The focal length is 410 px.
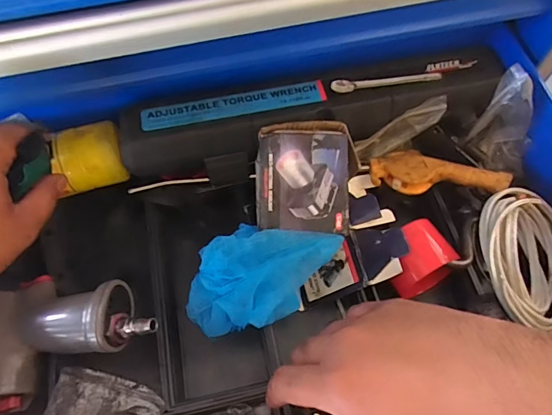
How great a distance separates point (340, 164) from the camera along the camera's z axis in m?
0.334

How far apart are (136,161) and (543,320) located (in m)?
0.373

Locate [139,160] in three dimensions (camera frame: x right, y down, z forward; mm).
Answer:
(-129, -44, 389)

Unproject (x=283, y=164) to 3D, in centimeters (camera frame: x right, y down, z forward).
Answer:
(0.6, -3.5, 33.3)

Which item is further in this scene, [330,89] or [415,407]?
[330,89]

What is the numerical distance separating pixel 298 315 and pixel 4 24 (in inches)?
15.40

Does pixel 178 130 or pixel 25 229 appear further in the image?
pixel 178 130

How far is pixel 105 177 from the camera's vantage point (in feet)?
1.318

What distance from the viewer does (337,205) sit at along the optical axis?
1.092 ft

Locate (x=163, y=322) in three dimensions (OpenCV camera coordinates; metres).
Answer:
(-0.102, 0.104, 0.374)

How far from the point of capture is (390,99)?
0.399 m

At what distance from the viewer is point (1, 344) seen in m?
0.344

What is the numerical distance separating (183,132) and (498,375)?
1.023 ft

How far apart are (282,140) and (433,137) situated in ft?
0.584

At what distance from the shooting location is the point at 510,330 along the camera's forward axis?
20.3cm

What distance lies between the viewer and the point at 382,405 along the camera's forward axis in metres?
0.201

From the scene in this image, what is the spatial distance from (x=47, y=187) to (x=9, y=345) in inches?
5.85

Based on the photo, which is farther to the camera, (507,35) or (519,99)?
(507,35)

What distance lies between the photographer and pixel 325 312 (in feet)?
1.359

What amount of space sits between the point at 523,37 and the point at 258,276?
34.5cm

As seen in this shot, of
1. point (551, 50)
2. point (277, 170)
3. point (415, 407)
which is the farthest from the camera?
point (551, 50)

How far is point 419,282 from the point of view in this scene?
0.370 metres

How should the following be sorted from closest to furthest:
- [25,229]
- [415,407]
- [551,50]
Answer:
1. [415,407]
2. [25,229]
3. [551,50]
